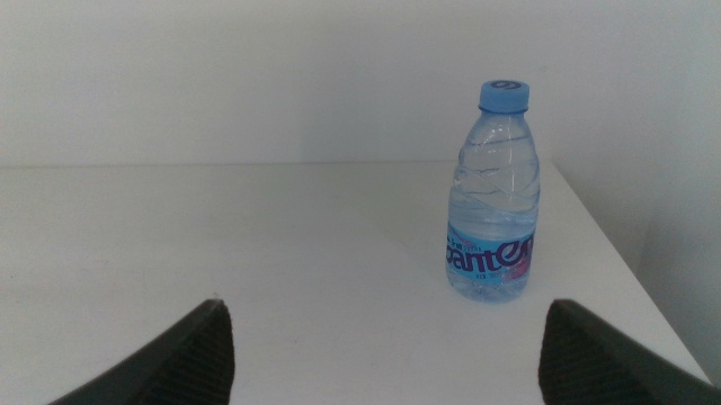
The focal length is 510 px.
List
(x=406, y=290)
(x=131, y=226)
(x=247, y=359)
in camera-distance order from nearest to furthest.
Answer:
(x=247, y=359), (x=406, y=290), (x=131, y=226)

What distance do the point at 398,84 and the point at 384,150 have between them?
3.29 inches

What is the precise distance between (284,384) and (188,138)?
0.395 metres

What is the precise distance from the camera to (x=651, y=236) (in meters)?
0.665

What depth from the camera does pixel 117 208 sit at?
553mm

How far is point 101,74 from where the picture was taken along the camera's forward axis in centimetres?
59.6

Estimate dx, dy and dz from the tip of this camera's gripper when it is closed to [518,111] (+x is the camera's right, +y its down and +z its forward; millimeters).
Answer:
(103, -95, 223)

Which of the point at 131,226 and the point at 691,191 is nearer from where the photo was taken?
the point at 131,226

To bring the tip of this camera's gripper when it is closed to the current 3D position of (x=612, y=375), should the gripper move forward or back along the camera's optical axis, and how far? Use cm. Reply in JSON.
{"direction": "back", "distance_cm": 3.1}

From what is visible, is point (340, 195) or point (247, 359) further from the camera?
point (340, 195)

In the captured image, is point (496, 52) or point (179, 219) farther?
point (496, 52)

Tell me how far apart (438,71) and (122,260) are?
0.390 m

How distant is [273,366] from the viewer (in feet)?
1.135

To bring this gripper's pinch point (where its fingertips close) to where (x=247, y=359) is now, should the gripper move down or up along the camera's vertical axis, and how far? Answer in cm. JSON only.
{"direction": "down", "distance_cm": 7.4}

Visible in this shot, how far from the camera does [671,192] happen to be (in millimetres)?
614

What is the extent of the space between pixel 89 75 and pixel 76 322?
0.331 metres

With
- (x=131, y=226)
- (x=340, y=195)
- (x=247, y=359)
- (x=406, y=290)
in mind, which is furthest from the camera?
(x=340, y=195)

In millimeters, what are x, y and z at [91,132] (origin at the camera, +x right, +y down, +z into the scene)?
(-323, -91, 631)

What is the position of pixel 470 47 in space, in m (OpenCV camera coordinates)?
(0.132, -0.178, 0.574)

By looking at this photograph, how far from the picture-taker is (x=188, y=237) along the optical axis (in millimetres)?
497

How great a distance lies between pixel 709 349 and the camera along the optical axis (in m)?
0.536

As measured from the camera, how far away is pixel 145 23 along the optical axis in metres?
0.567

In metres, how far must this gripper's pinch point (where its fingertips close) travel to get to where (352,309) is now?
0.282

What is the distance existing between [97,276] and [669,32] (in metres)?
0.634

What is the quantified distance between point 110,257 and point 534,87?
0.488 meters

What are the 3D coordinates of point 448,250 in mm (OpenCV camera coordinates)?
(76, 35, 403)

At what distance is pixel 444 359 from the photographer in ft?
1.142
